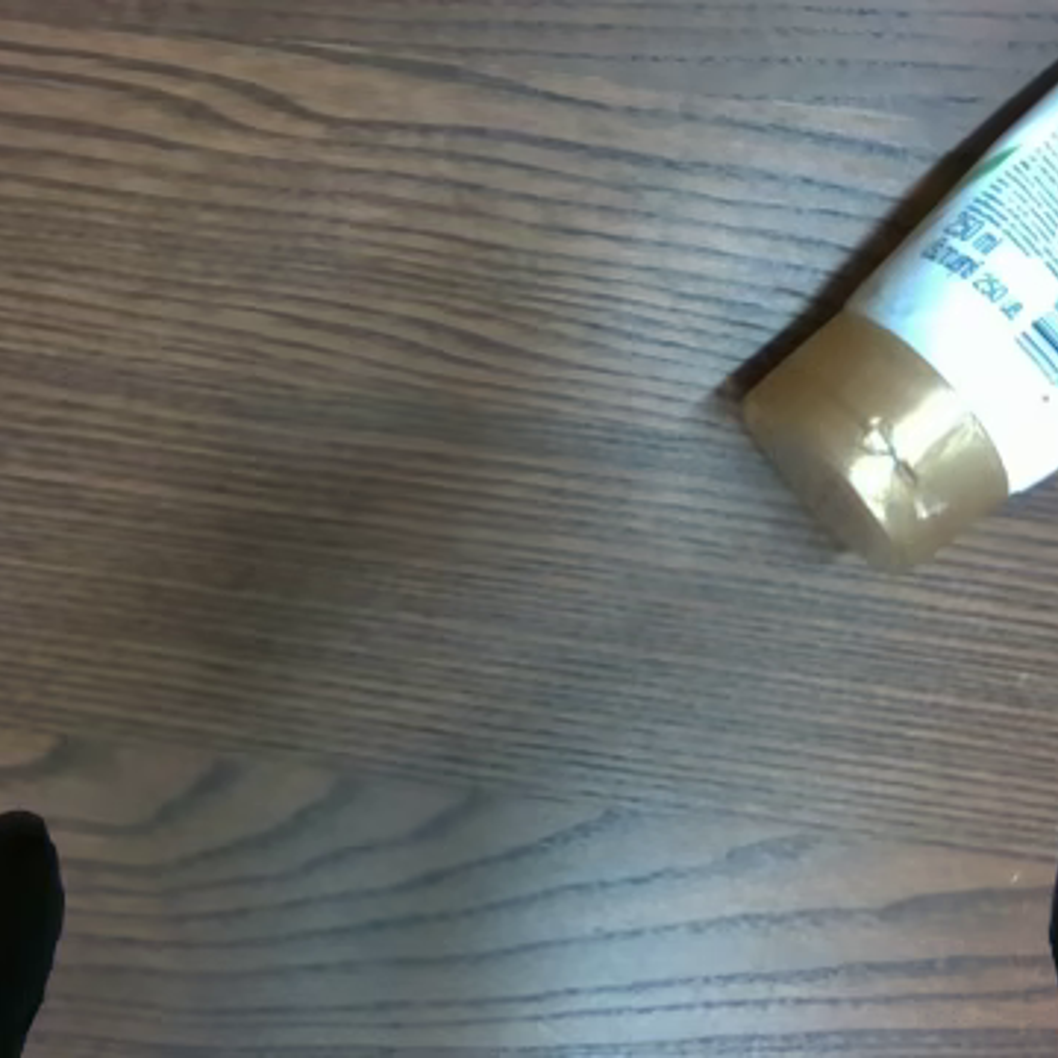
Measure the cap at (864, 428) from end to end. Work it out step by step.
True span ≈ 4.5 cm
Opposite edges: (800, 351), (955, 536)
Span in the image = √((955 − 800)² + (536 − 351)²) = 241 px
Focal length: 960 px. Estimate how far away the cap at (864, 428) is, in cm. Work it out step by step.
Depth = focal length × true span / span in the image = 960 × 4.5 / 241 = 17.9 cm
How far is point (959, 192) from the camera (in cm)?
18.0
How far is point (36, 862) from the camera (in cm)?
9.4
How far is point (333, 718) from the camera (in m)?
0.230
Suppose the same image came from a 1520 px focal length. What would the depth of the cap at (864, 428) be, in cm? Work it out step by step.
Depth = focal length × true span / span in the image = 1520 × 4.5 / 241 = 28.4 cm
